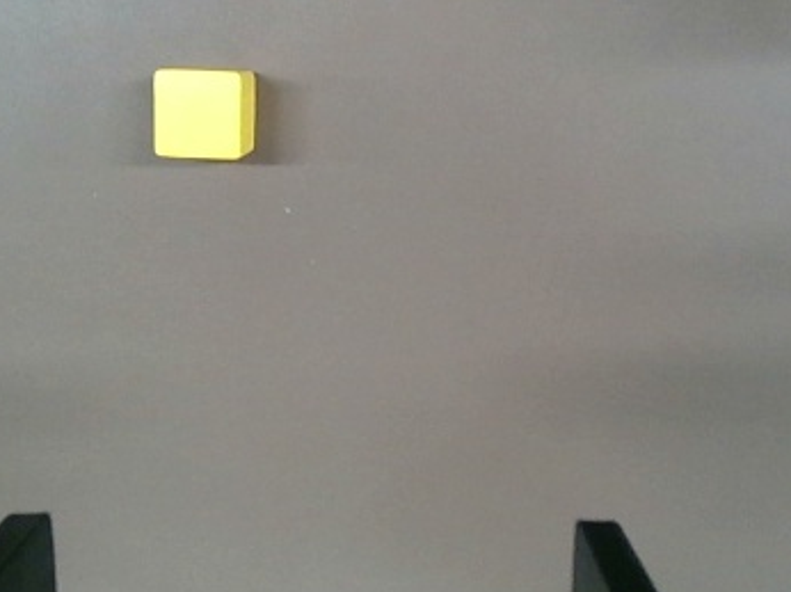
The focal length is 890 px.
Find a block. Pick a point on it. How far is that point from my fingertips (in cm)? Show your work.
Where the fingertips would meet: at (322, 542), depth ≈ 16.4 cm
Block: at (204, 113), depth ≈ 49.7 cm
Forward = object depth - fingertip depth = 49.7 - 16.4 = 33.3 cm
Right of the fingertips ≈ -8.8 cm
Down from the fingertips ≈ -12.0 cm
Total distance = √(forward² + right² + down²) = √(33.3² + (-8.8)² + (-12.0)²) = 36.5 cm
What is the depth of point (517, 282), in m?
0.559
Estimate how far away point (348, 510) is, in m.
0.591
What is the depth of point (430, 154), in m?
0.547
